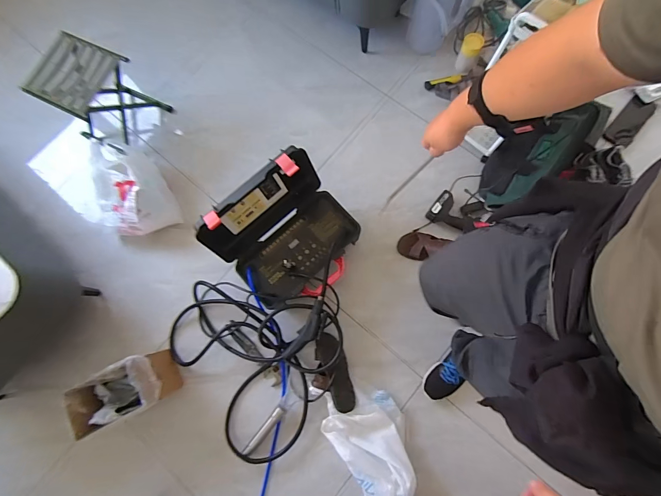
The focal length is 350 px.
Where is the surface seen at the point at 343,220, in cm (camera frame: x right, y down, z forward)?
(4.6, -9.6, 120.6)

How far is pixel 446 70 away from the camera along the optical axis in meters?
1.437

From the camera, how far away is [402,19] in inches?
57.20

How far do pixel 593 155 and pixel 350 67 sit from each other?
0.971 metres

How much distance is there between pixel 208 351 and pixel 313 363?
0.371 metres

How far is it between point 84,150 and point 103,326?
750mm

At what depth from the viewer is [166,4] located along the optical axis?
5.394 feet

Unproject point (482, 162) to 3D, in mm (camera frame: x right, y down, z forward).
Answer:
(579, -326, 1314)

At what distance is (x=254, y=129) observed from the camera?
1420 mm

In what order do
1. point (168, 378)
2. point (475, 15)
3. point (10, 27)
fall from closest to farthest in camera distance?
1. point (168, 378)
2. point (475, 15)
3. point (10, 27)

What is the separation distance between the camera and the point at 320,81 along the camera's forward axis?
146.9 cm

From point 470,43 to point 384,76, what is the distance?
0.340 metres

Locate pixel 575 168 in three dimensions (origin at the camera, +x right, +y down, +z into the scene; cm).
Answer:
(85.3, -27.7, 120.4)

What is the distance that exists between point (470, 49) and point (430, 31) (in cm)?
17.6

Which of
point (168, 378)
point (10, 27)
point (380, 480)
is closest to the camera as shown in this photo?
point (380, 480)

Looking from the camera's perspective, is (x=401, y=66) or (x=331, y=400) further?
(x=401, y=66)

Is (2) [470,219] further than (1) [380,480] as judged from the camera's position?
Yes

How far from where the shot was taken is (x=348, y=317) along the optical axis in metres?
1.223

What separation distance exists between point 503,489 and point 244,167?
146.0 cm

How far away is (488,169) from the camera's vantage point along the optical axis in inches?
50.45

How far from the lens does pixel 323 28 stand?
1435 millimetres

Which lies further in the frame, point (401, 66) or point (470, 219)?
point (401, 66)

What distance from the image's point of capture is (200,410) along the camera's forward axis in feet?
4.096
